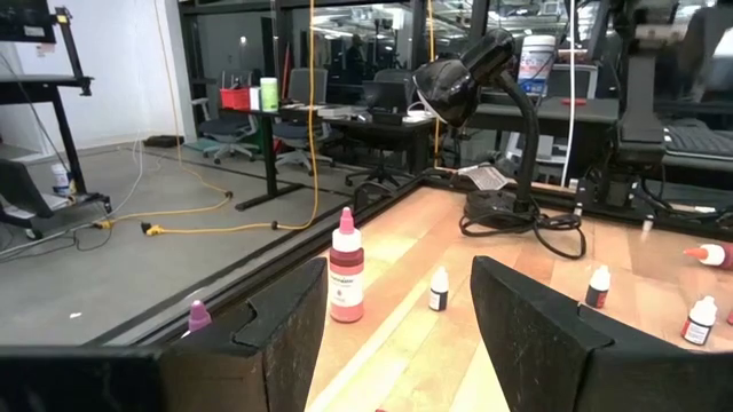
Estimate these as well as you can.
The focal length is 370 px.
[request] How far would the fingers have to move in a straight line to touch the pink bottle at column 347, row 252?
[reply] around 24.9 cm
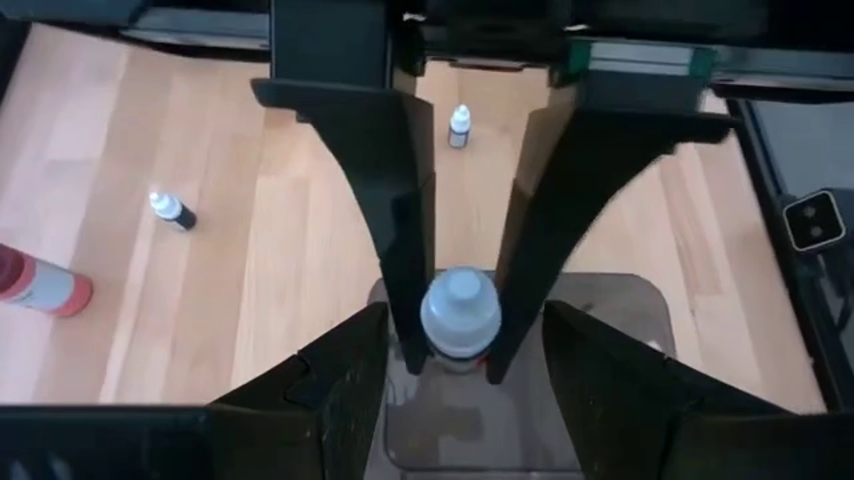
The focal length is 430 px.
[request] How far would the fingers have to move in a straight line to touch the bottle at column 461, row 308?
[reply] around 1.9 cm
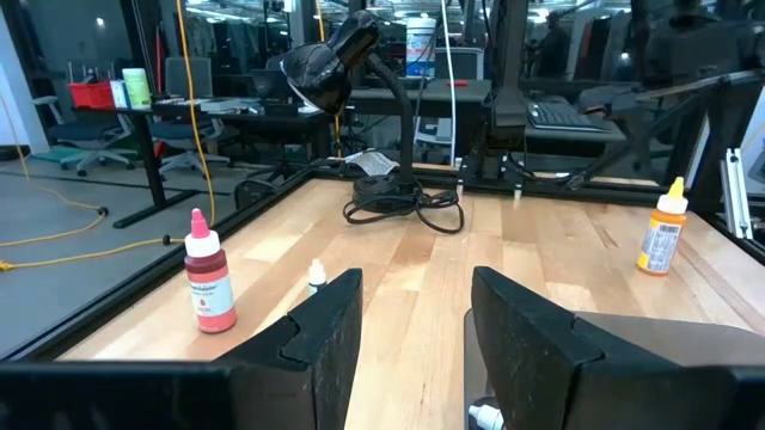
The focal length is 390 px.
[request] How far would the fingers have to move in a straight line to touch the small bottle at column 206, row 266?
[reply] around 28.6 cm
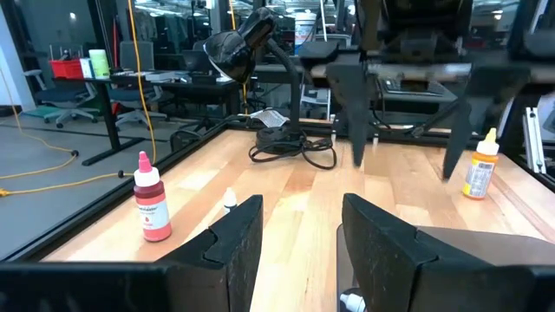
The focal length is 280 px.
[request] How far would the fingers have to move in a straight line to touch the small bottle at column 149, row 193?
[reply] around 28.6 cm
